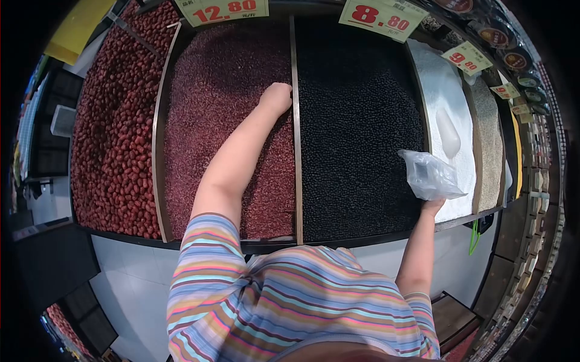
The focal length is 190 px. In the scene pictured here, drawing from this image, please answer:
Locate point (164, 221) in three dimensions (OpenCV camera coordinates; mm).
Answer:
(-372, 99, 438)

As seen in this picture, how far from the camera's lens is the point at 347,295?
0.231m

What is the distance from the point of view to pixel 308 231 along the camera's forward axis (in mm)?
496

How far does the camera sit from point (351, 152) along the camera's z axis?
0.450 meters

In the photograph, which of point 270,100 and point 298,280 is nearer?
point 298,280

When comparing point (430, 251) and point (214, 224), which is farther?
point (430, 251)

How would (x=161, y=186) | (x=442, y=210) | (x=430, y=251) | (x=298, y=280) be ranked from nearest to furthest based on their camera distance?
(x=298, y=280)
(x=430, y=251)
(x=161, y=186)
(x=442, y=210)

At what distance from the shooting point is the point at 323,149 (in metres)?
0.463

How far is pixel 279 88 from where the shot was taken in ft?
1.260

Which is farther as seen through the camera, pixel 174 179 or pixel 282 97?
pixel 174 179

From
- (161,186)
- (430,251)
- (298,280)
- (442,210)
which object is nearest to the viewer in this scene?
(298,280)

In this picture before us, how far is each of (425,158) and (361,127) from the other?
177mm

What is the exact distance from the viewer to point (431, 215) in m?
0.414

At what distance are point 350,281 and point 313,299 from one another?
0.089m

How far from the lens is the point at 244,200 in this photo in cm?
47.2

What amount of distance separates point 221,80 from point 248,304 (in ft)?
1.629

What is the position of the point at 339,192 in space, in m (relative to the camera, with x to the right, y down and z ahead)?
(0.121, 0.014, 0.481)

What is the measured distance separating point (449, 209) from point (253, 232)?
713mm

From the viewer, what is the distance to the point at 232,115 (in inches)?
17.60

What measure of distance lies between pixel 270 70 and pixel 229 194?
36.6 centimetres

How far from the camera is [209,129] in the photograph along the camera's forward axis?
436 mm

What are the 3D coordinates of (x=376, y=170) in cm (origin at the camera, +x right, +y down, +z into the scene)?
(21.5, -4.5, 44.6)

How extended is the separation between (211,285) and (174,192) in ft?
1.194
